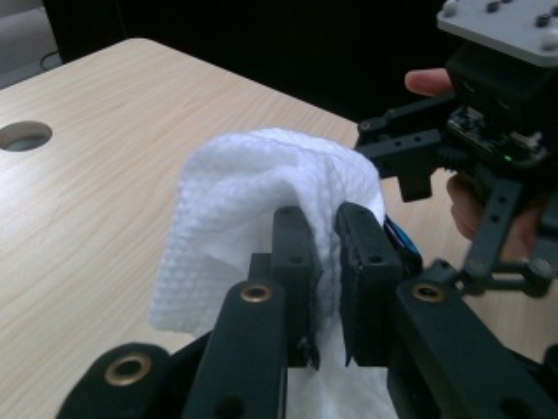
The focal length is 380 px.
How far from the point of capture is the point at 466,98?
16.9 cm

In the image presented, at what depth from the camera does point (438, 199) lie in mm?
402

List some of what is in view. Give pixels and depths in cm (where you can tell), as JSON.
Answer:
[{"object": "white wipe", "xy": [253, 196], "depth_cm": 10.7}, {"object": "blue car", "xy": [403, 238]}]

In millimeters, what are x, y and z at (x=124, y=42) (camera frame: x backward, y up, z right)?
(-533, 234, -217)

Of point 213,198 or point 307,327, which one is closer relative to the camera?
point 307,327

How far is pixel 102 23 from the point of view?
1.195 metres

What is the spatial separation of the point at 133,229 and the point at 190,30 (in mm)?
912

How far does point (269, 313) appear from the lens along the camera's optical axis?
0.211ft

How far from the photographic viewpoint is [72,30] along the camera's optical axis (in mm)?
1235

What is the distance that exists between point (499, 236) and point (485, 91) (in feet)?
0.196

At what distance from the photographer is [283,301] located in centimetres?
6.7

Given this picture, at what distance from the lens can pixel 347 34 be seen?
0.808 metres

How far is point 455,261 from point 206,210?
0.301m

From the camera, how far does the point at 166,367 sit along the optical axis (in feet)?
0.190

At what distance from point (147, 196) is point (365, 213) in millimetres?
285

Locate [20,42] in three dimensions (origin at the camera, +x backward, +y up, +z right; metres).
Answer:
(-1.498, 0.658, -1.022)

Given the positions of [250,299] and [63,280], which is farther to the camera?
[63,280]

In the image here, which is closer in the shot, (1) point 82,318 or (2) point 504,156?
(2) point 504,156
